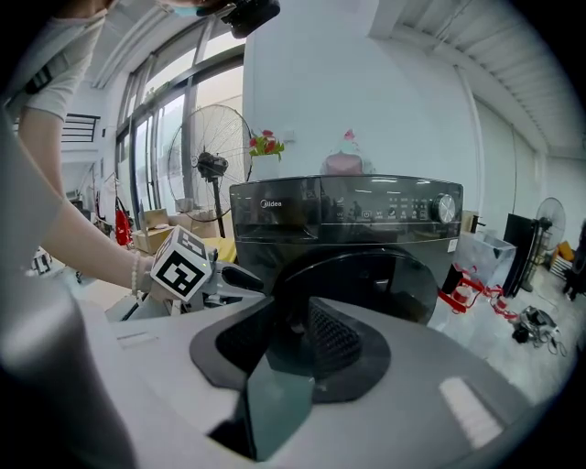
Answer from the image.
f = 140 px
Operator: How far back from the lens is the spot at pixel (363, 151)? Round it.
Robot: about 29 cm
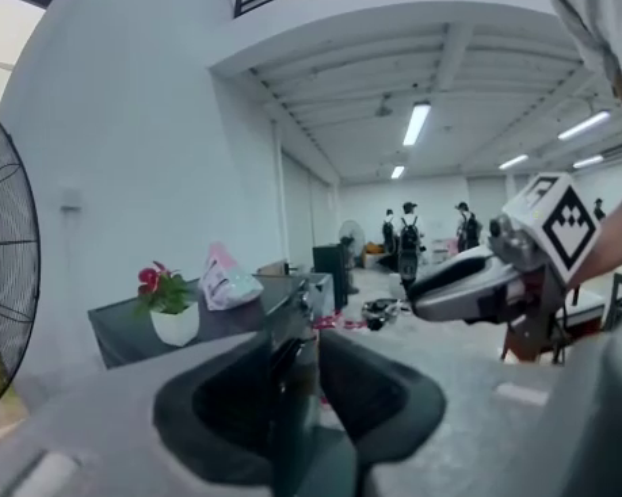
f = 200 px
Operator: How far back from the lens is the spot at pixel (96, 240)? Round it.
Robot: about 58 cm
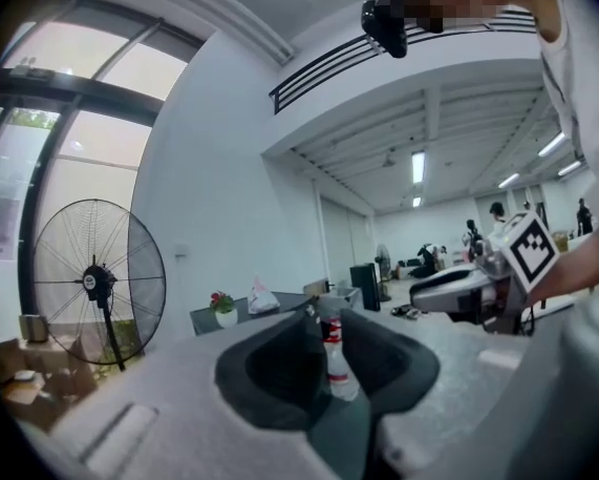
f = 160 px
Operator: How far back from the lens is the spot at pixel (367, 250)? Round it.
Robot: about 454 cm
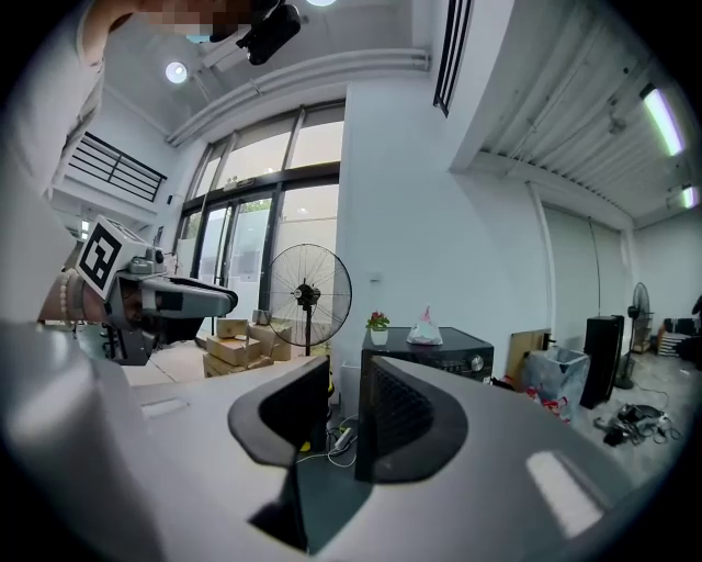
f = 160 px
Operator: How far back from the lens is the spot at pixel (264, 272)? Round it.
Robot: about 195 cm
